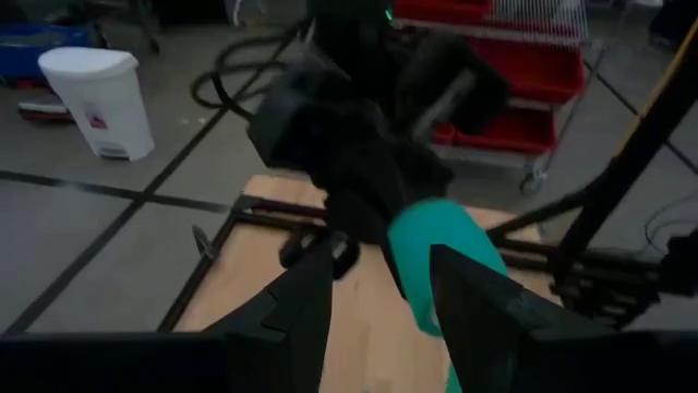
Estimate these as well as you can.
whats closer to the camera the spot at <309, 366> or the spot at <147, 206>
The spot at <309, 366>.

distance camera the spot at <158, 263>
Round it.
~1.7 metres.

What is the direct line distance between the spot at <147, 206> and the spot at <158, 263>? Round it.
~0.5 metres.

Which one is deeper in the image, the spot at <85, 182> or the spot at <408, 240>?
The spot at <85, 182>.

